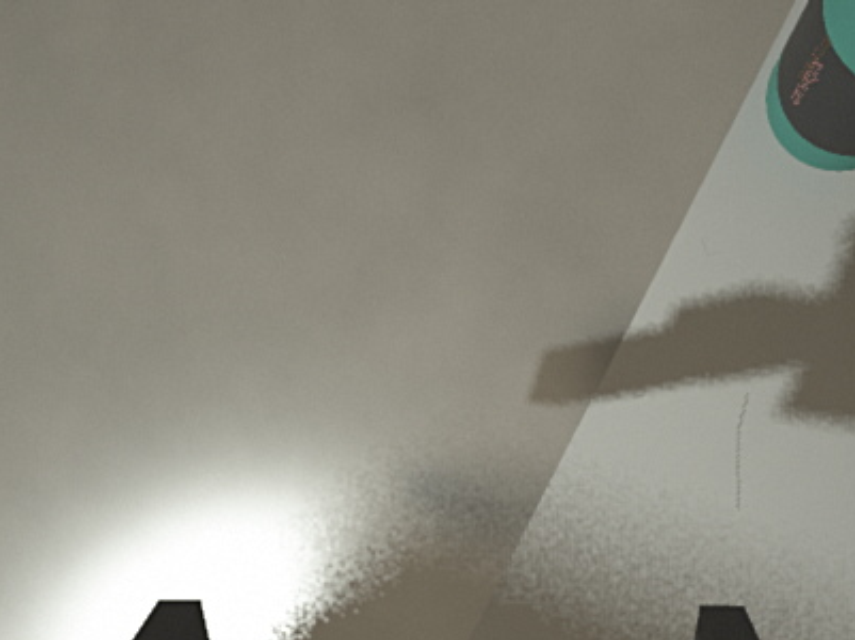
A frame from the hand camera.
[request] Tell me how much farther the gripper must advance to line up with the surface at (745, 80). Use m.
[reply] Around 0.105 m to go.
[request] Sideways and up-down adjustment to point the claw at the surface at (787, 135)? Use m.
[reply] It needs 0.089 m right and 0.093 m up.
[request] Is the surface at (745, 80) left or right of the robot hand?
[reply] Right, I think.
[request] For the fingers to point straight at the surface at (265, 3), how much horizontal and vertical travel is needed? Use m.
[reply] 0.066 m left and 0.129 m up.
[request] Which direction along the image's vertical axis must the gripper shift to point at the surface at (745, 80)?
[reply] Direction: up.
